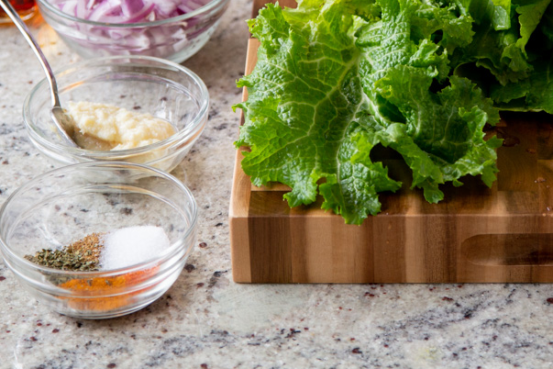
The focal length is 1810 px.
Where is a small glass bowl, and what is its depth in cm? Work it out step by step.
Pixel: (90, 214)
Edge pixels: (0, 242), (193, 227)
Size in the image = √((193 - 0)² + (242 - 227)²) = 194 px
Actual size ≈ 8.7 cm
Depth = focal length · actual size / size in the image = 1810 · 8.7 / 194 = 81.2 cm
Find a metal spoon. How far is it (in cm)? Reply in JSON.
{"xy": [22, 28], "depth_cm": 87.5}
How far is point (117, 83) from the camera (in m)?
0.892
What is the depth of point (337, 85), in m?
0.812
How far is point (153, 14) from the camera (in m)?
0.899
